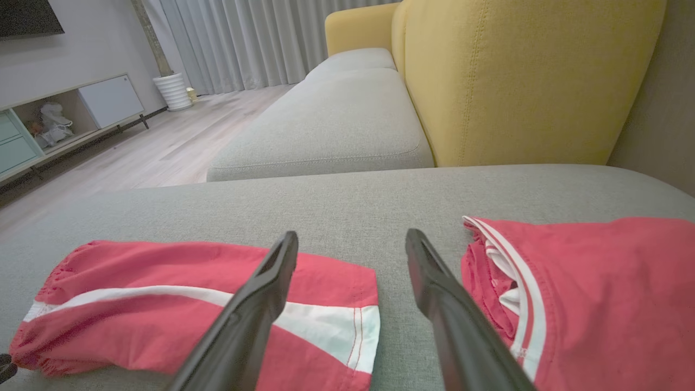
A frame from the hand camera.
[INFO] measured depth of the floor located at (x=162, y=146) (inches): 77.9
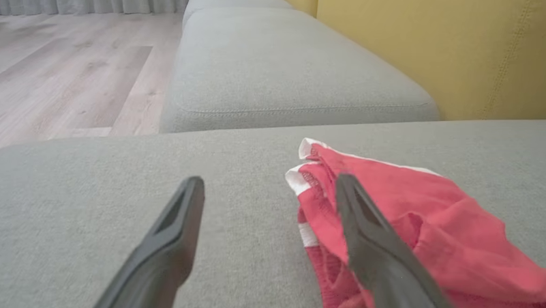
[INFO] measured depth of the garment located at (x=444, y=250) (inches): 5.9
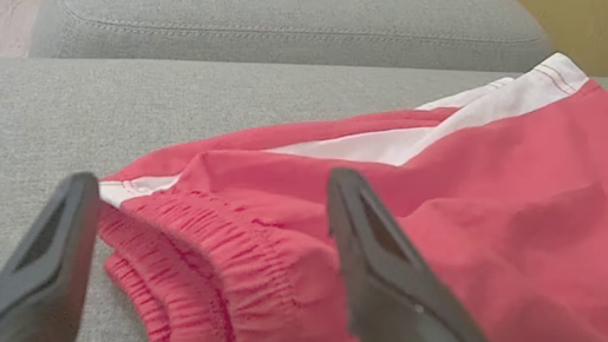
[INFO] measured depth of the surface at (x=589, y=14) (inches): 27.0
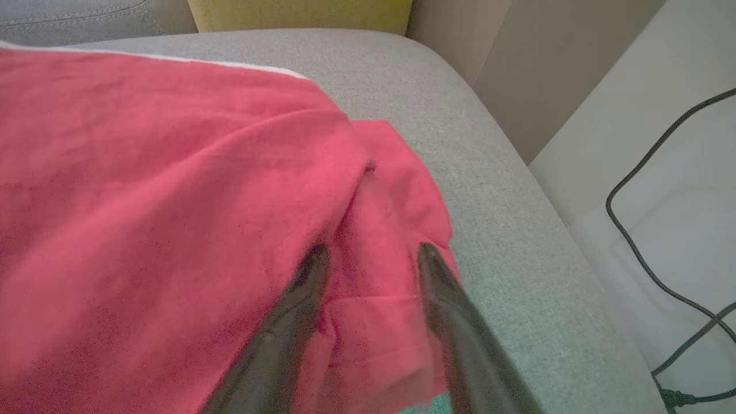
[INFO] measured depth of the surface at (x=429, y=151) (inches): 9.1
